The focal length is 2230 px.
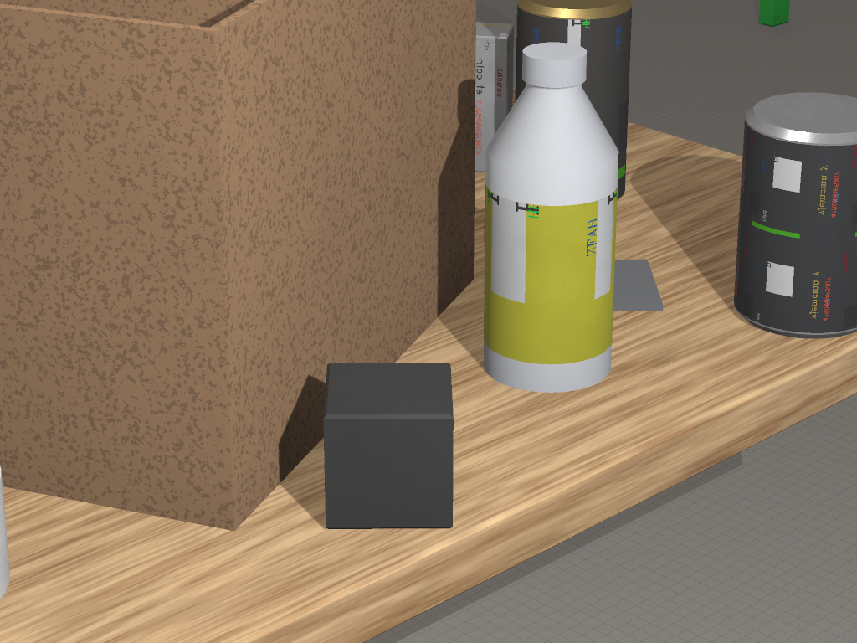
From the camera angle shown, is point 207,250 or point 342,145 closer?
point 207,250

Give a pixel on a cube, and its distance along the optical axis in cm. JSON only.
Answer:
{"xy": [388, 445], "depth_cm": 93.6}

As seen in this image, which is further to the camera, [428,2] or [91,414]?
[428,2]

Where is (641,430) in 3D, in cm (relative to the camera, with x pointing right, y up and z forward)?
(9.9, -5.1, 104.0)

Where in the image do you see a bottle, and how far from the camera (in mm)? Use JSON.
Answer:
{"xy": [550, 231], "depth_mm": 1044}

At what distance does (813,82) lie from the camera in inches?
151.26

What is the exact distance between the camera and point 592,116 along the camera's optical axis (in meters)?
1.045

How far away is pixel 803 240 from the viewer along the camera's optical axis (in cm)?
111.2

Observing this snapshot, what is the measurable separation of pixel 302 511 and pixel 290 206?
5.20 inches

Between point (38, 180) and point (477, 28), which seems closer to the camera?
point (38, 180)

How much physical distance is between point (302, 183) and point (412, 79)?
0.430 feet

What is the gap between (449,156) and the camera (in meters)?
1.143

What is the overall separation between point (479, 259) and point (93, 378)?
0.339m

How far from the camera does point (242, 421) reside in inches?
37.11

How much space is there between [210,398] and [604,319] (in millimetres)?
232

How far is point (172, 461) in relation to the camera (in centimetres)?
95.0

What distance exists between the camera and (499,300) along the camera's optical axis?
107.2 cm

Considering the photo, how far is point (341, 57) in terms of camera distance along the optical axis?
987mm

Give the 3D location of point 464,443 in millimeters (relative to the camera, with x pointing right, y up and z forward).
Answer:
(17, -56, 1028)
